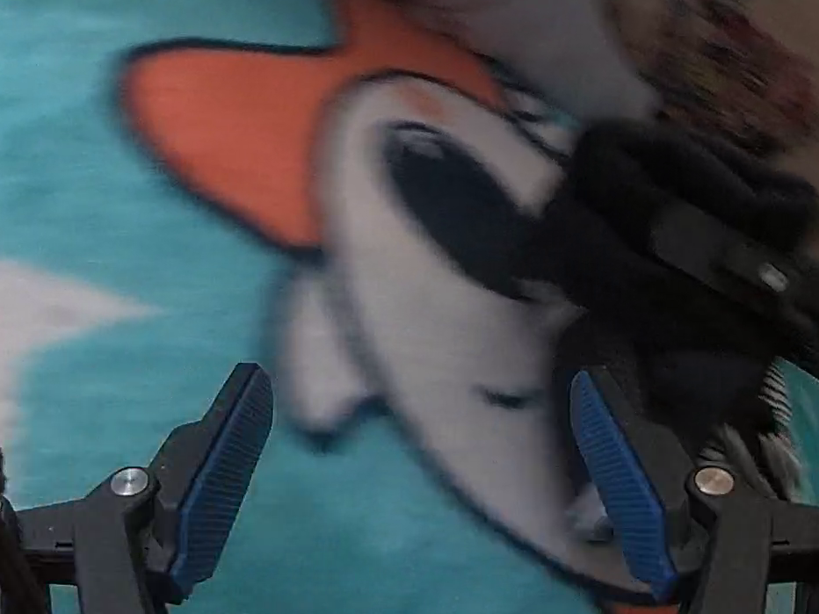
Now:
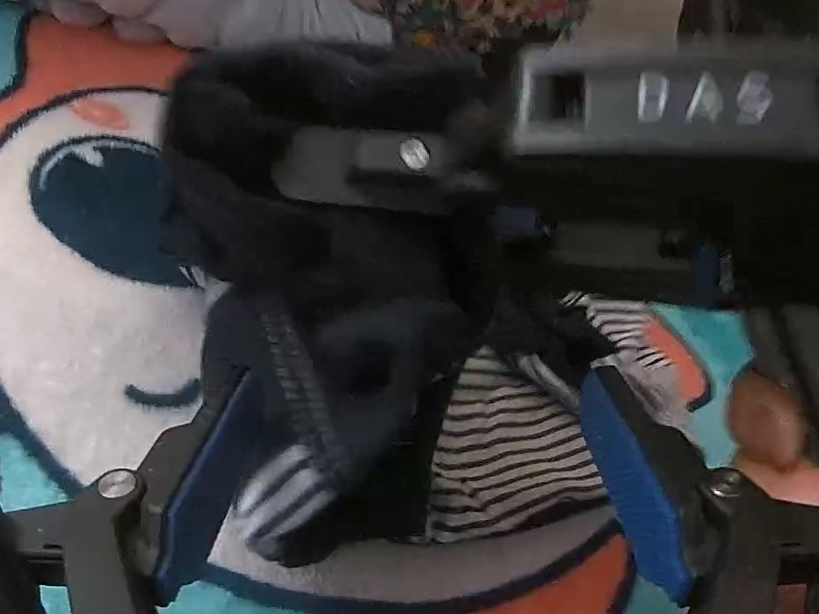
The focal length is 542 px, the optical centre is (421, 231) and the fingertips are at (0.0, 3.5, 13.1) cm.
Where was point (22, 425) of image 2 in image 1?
[396, 405]
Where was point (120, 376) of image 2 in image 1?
[476, 374]
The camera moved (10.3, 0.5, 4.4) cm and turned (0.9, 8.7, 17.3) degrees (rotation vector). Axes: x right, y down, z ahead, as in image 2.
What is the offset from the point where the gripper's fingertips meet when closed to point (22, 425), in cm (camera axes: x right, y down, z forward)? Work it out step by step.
In image 1: (396, 405)
Lens distortion: too large to triangulate
Estimated depth ≈ 12.0 cm
Right of the camera ≈ -11.8 cm
Down from the camera ≈ 5.8 cm
From the fingertips = (right, down, depth) − fingertips = (-11.8, 5.8, 12.0) − (0.0, 3.5, 13.1) = (-11.8, 2.3, -1.1) cm
Between the fingers? no
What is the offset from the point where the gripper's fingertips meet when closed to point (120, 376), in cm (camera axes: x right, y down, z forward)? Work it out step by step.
In image 1: (476, 374)
Lens distortion: too large to triangulate
Estimated depth ≈ 15.0 cm
Right of the camera ≈ -9.7 cm
Down from the camera ≈ 4.7 cm
From the fingertips = (right, down, depth) − fingertips = (-9.7, 4.7, 15.0) − (0.0, 3.5, 13.1) = (-9.7, 1.2, 1.9) cm
Between the fingers? no
